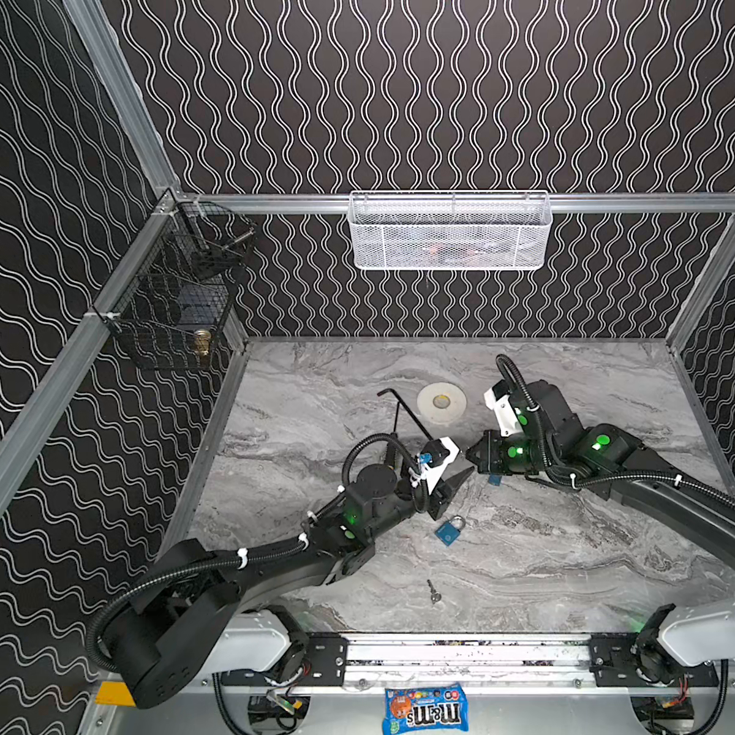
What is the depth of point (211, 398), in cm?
113.6
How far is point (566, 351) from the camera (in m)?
1.205
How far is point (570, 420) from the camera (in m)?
0.593
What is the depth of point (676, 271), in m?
1.094
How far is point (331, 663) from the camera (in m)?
0.749
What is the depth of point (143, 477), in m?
0.863
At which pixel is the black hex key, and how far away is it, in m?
(389, 390), 1.117 m
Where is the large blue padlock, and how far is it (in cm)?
(450, 530), 88.9 cm
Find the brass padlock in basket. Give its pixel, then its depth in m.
(201, 335), 0.823 m
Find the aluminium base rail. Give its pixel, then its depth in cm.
(375, 661), 77.0 cm
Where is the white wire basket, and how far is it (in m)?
(472, 232), 0.617 m
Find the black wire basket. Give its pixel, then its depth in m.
(173, 312), 0.952 m
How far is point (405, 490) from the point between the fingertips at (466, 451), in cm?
13.4
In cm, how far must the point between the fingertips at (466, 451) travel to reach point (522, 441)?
14.4
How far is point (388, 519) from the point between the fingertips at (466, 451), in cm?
17.9
